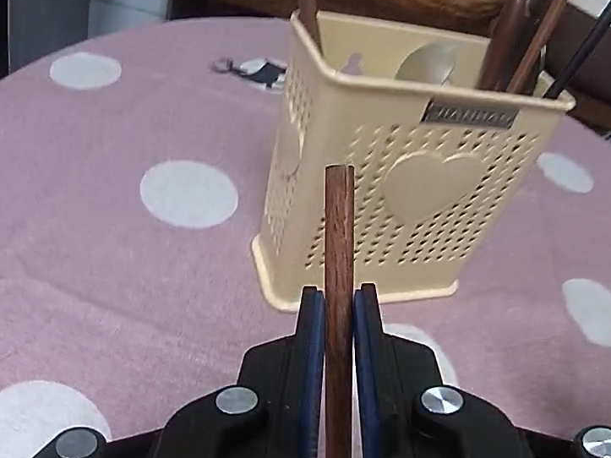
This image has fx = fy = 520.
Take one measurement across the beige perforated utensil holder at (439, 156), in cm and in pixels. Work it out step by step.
Real size ≈ 16.6 cm
Opposite edges: (390, 300), (437, 30)
Size in pixels = √((437 − 390)² + (300 − 30)²) = 274 px
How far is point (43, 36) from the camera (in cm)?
74.5
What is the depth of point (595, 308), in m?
0.359
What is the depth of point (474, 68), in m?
0.301
